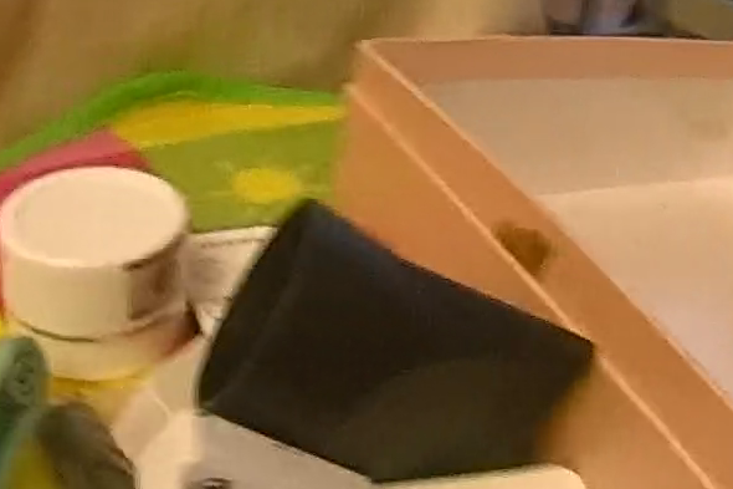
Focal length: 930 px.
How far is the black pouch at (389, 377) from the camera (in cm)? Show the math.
True span ≈ 4.4 cm
Opposite edges: (344, 468), (440, 275)
Span in the image = √((440 - 344)² + (468 - 275)²) = 216 px
Depth = focal length × true span / span in the image = 930 × 4.4 / 216 = 18.9 cm
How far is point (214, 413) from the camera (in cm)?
17.8
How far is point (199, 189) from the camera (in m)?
0.337
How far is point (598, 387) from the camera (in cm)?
20.1
